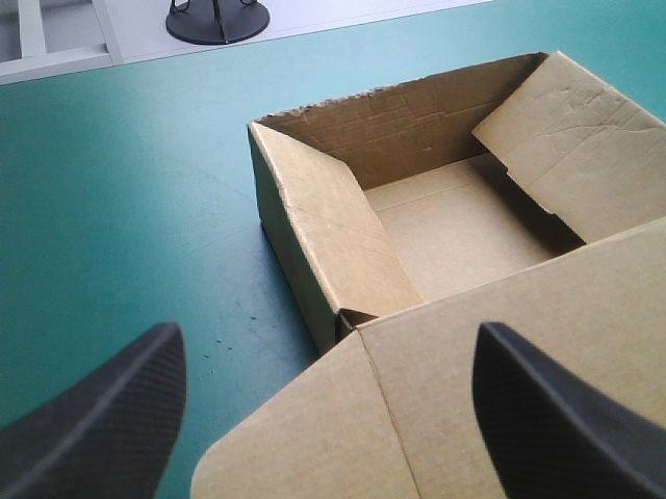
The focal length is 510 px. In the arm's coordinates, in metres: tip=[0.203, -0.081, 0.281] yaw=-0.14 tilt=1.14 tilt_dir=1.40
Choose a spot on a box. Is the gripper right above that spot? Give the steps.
Box: pixel (458, 218)
Spot straight below the gripper: below the image
Offset right in the image ≈ 0.125 m
Offset up in the image ≈ 0.256 m
Image right, in the arm's axes = (cos(yaw), sin(yaw)) = (cos(-0.14), sin(-0.14)) = (0.990, -0.140)
Image up, in the arm's axes = (-sin(yaw), cos(yaw)) = (0.140, 0.990)
Move = offset right × image right + offset up × image up = 0.125 × (0.990, -0.140) + 0.256 × (0.140, 0.990) = (0.160, 0.236) m
New position = tip + move = (0.203, -0.081) + (0.160, 0.236) = (0.363, 0.155) m
Distance to move = √(0.160² + 0.236²) = 0.285 m
Lined up (within 0.02 m)? 0.285 ≥ 0.02, so no
